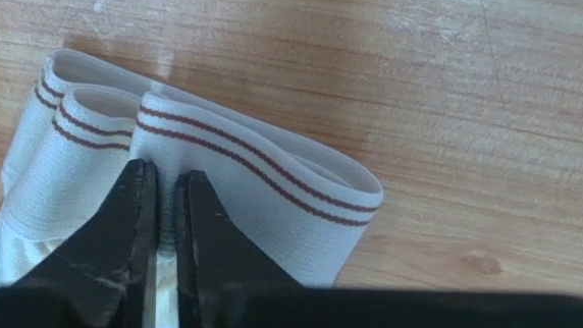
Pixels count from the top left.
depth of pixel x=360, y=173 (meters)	0.16
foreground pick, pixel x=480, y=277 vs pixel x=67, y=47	pixel x=67, y=47
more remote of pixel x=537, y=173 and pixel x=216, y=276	pixel x=537, y=173
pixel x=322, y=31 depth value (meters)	0.14
